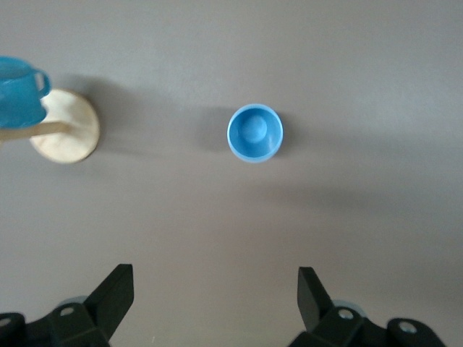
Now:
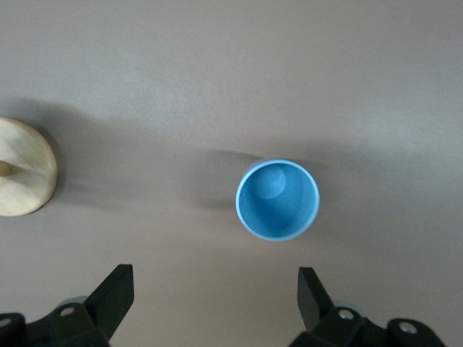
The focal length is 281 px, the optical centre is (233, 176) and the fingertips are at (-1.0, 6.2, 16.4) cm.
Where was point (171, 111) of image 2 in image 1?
[180, 79]
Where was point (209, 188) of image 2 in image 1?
[210, 135]
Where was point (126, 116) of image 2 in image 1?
[148, 84]
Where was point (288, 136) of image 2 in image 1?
[267, 93]
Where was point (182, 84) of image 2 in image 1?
[188, 58]
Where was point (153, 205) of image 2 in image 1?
[170, 151]
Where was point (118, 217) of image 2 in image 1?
[144, 162]
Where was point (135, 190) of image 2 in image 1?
[156, 140]
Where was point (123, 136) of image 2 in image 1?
[146, 100]
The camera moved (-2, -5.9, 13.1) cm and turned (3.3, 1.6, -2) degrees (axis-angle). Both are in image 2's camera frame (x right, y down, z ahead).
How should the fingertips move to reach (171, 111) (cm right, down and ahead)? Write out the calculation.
Same point in image 1: (180, 79)
Lens distortion: small
Without the rotation = (180, 79) rotated by (-3.3, -1.6, 2) degrees = (176, 94)
Shift in y = 94 − 111 = -17 px
Pixels from centre = 94 − 176 = -82 px
Depth = (focal length × move down − pixels from centre × move ahead) ÷ shift = (281 × (-5.9) − (-82) × 13.1) ÷ (-17) = (-1657.9 − (-1074.2)) ÷ (-17) = -583.7 ÷ (-17) = 34.3 cm
Right of the camera = (x − centre x) × depth ÷ focal length = (171 − 233) × 34.3 ÷ 281 = -7.6 cm
Down from the camera = (y − centre y) × depth ÷ focal length = (111 − 176) × 34.3 ÷ 281 = -7.9 cm
Offset = (right, down, depth) − fingertips = (-7.6, -7.9, 34.3) − (-1.0, 6.2, 16.4) = (-6.6, -14.1, 17.9) cm
Would closing now pinch that exact spot? no
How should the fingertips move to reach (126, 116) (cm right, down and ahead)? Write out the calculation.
Same point in image 1: (148, 84)
Lens distortion: small
Without the rotation = (148, 84) rotated by (-3.3, -1.6, 2) degrees = (144, 98)
Shift in x = 144 − 126 = 18 px
Pixels from centre = 144 − 233 = -89 px
Depth = (focal length × move right − pixels from centre × move ahead) ÷ shift = (281 × (-2) − (-89) × 13.1) ÷ 18 = (-562 − (-1165.9)) ÷ 18 = 603.9 ÷ 18 = 33.5 cm
Right of the camera = (x − centre x) × depth ÷ focal length = (126 − 233) × 33.5 ÷ 281 = -12.8 cm
Down from the camera = (y − centre y) × depth ÷ focal length = (116 − 176) × 33.5 ÷ 281 = -7.2 cm
Offset = (right, down, depth) − fingertips = (-12.8, -7.2, 33.5) − (-1.0, 6.2, 16.4) = (-11.8, -13.4, 17.1) cm
Would closing now pinch that exact spot? no
